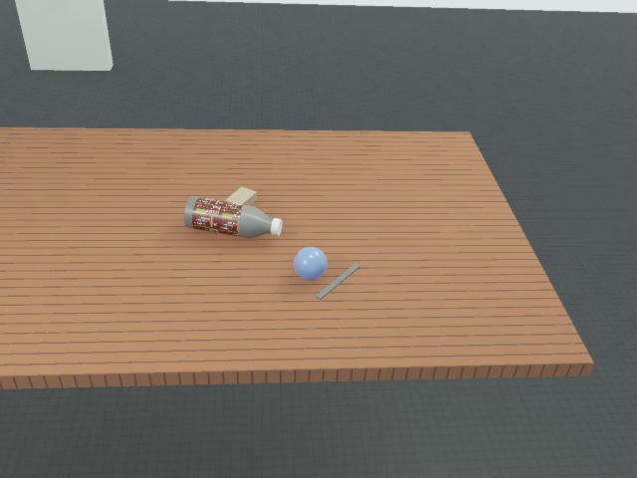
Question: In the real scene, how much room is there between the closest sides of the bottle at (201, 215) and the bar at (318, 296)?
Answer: 143 mm

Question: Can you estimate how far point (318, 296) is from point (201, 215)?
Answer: 271 mm

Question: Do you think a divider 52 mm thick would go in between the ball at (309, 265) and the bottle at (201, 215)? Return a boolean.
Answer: true

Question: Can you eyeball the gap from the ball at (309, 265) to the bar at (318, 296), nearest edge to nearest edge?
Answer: 20 mm

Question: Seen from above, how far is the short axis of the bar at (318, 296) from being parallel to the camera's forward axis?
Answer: 52 deg

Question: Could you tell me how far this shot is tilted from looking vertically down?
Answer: 53 deg

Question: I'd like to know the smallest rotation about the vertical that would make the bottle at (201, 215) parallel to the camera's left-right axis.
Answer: 13 deg

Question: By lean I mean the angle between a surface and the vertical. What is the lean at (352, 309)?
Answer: 90 deg

